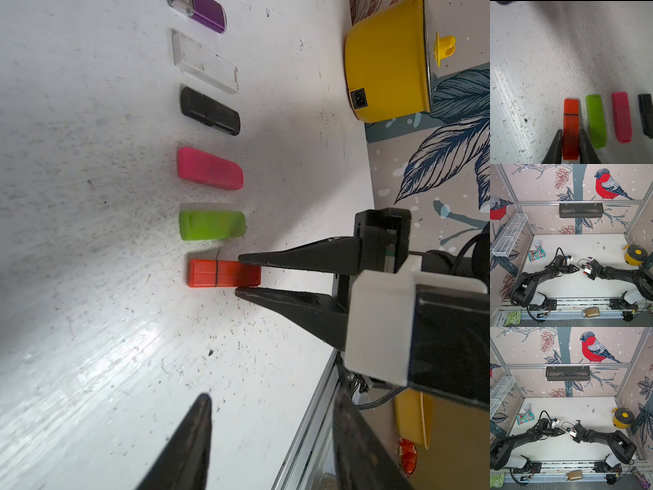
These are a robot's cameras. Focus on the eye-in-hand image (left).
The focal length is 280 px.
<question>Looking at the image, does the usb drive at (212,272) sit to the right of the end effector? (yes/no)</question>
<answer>no</answer>
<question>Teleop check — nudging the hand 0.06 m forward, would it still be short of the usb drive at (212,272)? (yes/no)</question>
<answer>yes</answer>
